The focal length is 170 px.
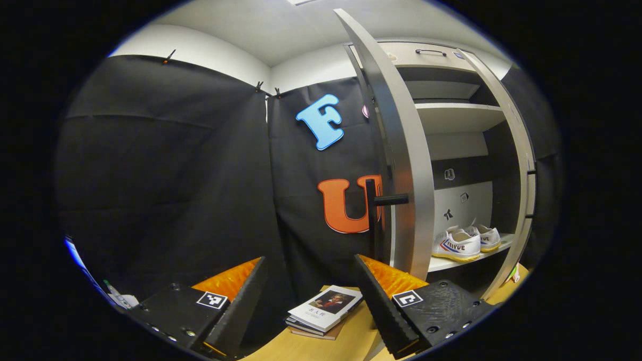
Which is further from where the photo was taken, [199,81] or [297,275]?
[297,275]

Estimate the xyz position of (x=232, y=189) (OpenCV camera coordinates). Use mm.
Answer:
(-416, 43, 729)

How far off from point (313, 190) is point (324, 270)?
1.742 feet

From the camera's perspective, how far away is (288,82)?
1281 millimetres

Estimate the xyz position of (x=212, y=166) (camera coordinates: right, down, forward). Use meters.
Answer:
(-0.483, -0.078, 0.650)

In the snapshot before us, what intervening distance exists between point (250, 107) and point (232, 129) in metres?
0.222

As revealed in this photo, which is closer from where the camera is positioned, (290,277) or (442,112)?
(442,112)

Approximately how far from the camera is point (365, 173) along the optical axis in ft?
2.798

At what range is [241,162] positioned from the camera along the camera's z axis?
2.597 feet

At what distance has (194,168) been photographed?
1.873 ft

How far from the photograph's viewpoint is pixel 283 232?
93.5 centimetres

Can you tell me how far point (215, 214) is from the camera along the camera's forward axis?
0.627 metres

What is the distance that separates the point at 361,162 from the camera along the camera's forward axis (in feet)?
2.841

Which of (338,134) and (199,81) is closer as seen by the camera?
(199,81)

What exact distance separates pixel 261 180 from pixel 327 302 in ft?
2.485

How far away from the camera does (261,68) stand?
129.1cm

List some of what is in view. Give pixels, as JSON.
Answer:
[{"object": "shoe cabinet", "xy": [453, 119]}, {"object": "pale wooden bench", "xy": [341, 348]}]

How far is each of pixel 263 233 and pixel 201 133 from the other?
0.656 meters
